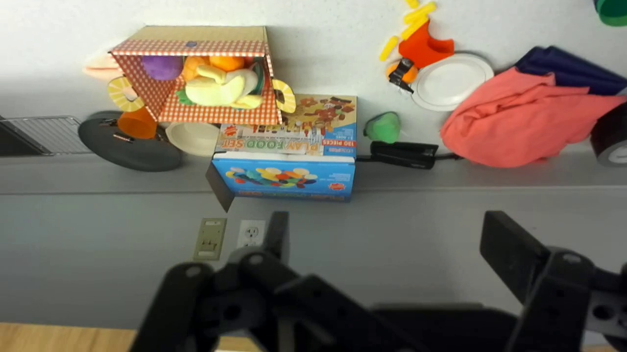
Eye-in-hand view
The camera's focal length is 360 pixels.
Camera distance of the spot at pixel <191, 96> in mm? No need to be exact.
618 mm
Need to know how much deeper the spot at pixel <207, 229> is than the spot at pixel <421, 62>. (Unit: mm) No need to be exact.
279 mm
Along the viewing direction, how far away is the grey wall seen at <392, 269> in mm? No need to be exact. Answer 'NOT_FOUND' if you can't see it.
816 mm
